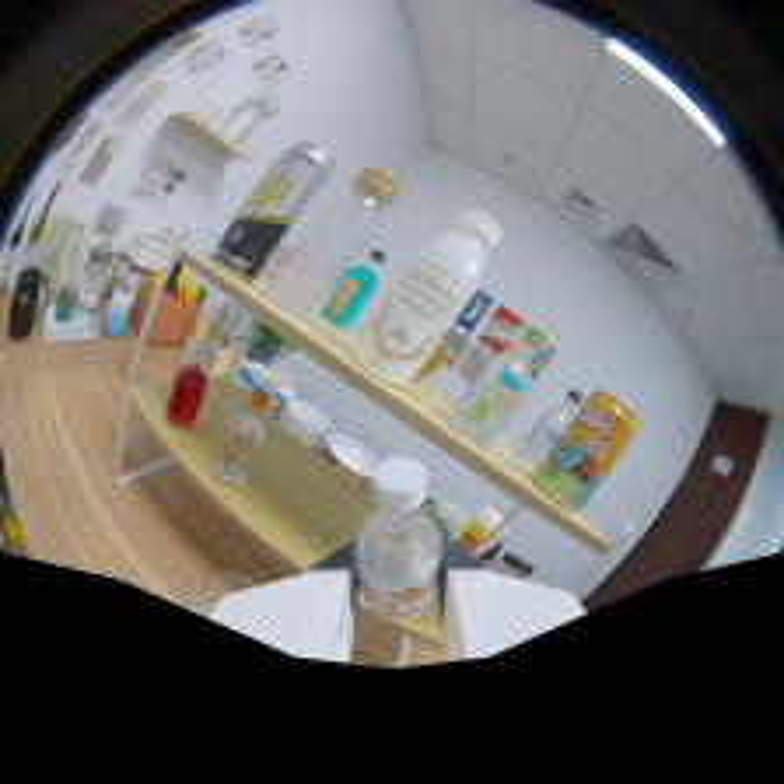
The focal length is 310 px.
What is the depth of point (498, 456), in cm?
23.7
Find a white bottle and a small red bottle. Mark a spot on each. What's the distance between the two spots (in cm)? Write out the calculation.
White bottle: pixel (425, 302), depth ≈ 20.1 cm
Small red bottle: pixel (190, 390), depth ≈ 25.6 cm
Gap across the image ≈ 22.9 cm
Depth gap = 25.6 - 20.1 = 5.5 cm
Total distance = sqrt(gap across the image^2 + depth gap^2) = sqrt(22.9^2 + 5.5^2) = 23.6 cm
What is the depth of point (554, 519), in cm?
18.7
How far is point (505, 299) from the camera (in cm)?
188.3
